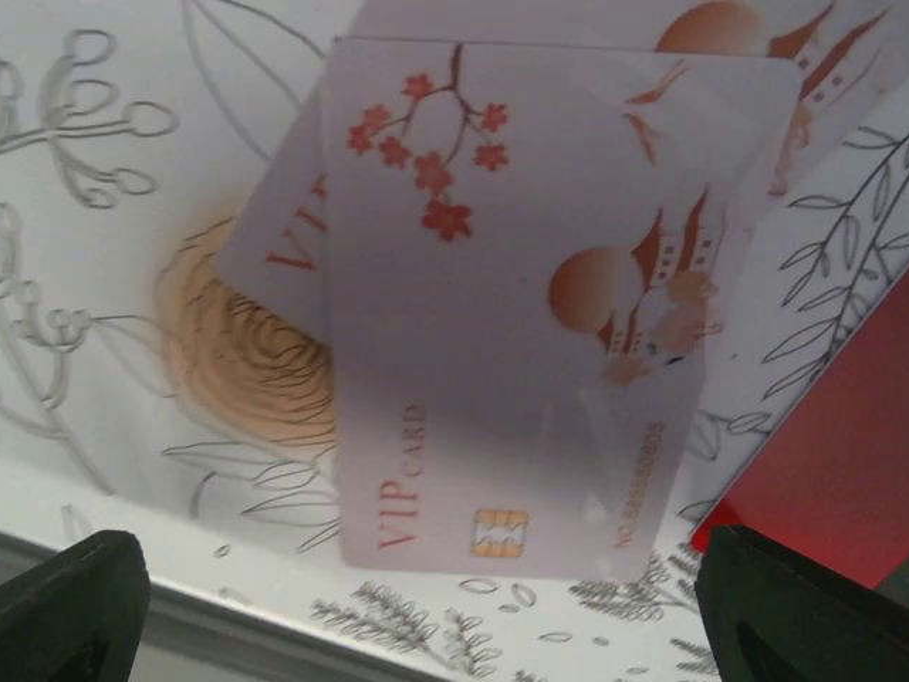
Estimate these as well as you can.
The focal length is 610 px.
Operator: With the red card @ 875,486 as the goal, is the required motion of the pale pinkish VIP card @ 548,174 to the left or to the right in the image?
Robot: Right
Operator: Which way does the red card @ 875,486 have to go in the picture to reach the pale pinkish VIP card @ 548,174? Up or down?
Robot: Up
Operator: Is the pale pinkish VIP card @ 548,174 narrow enough for gripper fingers that max out at 0.04 meters? (Y/N)
Robot: N
